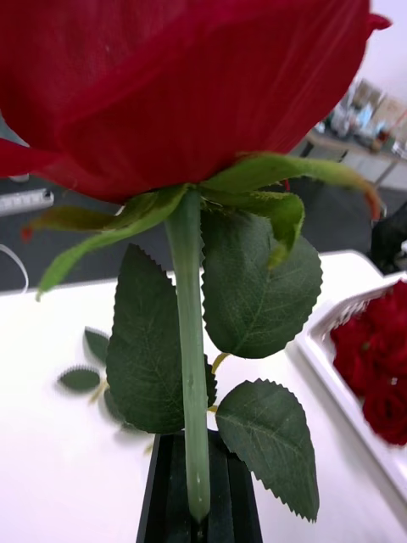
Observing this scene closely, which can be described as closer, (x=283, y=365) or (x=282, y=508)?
(x=282, y=508)

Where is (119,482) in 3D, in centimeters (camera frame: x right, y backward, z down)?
(-8.3, -33.1, 21.2)

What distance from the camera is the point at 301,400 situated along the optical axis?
489mm

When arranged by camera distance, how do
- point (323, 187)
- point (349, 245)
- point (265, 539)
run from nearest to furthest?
point (265, 539) < point (349, 245) < point (323, 187)

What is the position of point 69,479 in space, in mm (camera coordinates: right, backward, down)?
(-127, -316, 200)

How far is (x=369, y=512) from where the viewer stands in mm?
414

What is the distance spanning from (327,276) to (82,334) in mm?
552

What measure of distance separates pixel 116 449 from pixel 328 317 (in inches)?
14.53

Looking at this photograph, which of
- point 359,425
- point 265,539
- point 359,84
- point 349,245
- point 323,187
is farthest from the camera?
point 323,187

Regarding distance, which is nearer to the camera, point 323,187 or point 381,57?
point 381,57

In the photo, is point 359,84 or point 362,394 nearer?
point 362,394

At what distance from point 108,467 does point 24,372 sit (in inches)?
5.41

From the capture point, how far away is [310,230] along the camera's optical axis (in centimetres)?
250.7

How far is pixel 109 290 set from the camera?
1.592 feet

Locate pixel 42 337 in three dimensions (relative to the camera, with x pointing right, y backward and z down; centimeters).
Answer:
(-19.2, -39.9, 7.9)

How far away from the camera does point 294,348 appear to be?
0.555 meters

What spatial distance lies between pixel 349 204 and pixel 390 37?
133.0 centimetres

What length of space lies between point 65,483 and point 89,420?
61 mm

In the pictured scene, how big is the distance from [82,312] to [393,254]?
2632mm

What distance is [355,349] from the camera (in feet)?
1.702

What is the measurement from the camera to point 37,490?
0.988 feet

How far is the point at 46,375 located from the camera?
37.2 centimetres

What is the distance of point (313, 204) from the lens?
9.288ft
